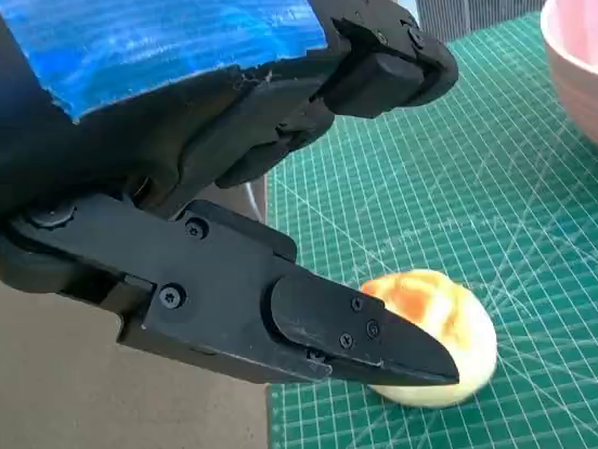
[request] Give me the range from the camera to the surface at (x=498, y=236).
Options: 284 millimeters | 154 millimeters | 45 millimeters | 84 millimeters
[reply] 284 millimeters
[request] Compute the depth of the surface at (x=482, y=163) in camera coordinates.
Options: 197 millimeters | 562 millimeters | 333 millimeters | 948 millimeters
[reply] 333 millimeters
[request] Pick the nearer of the surface at (x=455, y=280) and the surface at (x=393, y=436).
Options: the surface at (x=393, y=436) | the surface at (x=455, y=280)
[reply] the surface at (x=393, y=436)
